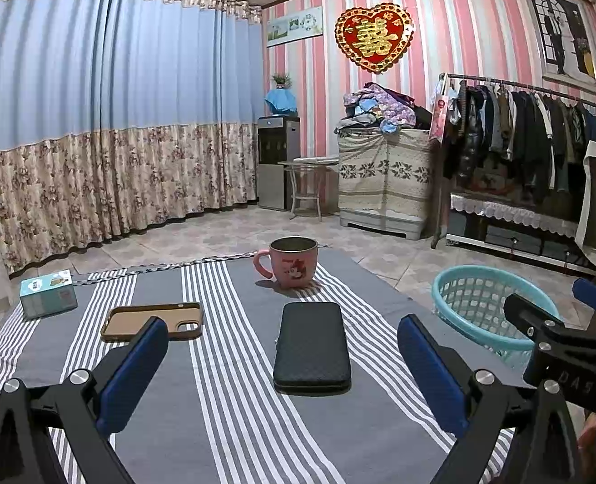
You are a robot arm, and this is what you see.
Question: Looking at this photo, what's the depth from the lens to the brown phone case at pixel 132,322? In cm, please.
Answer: Close to 33.8 cm.

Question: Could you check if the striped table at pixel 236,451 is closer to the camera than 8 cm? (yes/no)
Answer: no

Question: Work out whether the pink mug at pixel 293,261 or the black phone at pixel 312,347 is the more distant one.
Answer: I think the pink mug.

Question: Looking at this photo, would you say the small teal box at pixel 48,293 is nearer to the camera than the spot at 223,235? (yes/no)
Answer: yes

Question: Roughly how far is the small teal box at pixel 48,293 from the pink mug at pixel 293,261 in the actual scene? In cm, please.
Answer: My estimate is 41.5 cm.

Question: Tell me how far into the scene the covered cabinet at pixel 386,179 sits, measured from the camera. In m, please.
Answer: Roughly 2.097 m.

